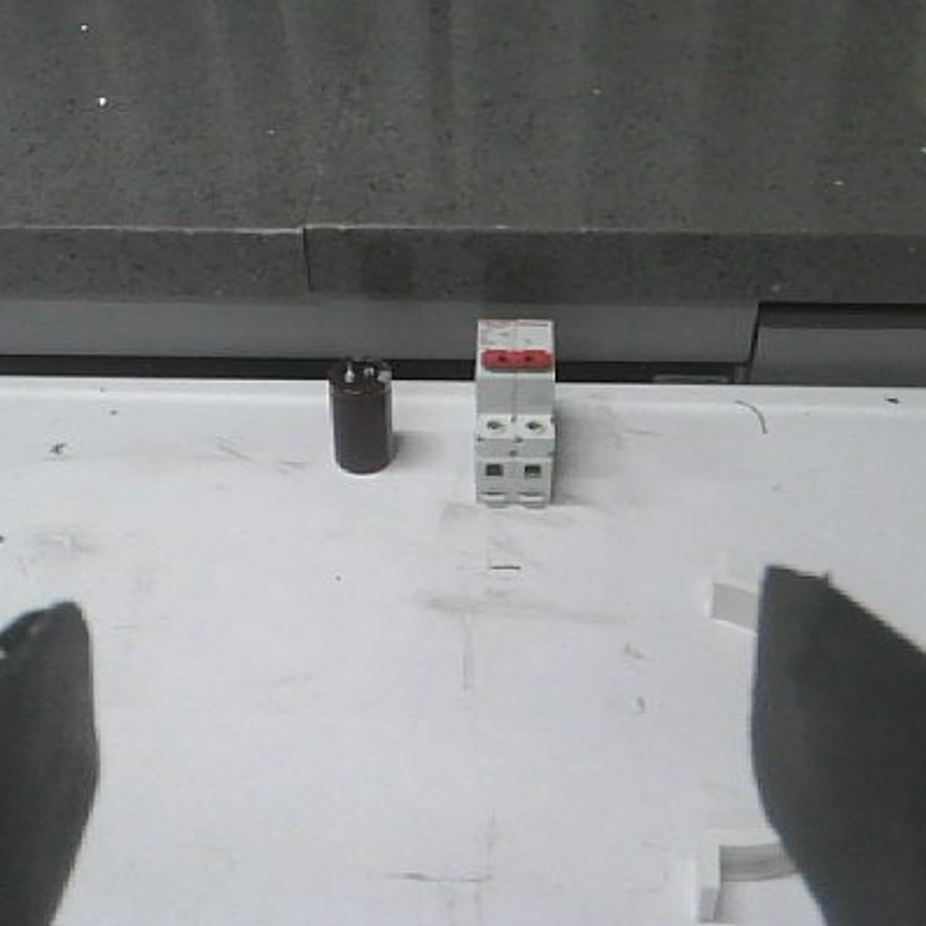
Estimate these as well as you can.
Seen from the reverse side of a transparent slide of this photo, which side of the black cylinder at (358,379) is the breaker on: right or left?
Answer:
left
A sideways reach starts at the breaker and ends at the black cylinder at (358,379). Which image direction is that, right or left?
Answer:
left
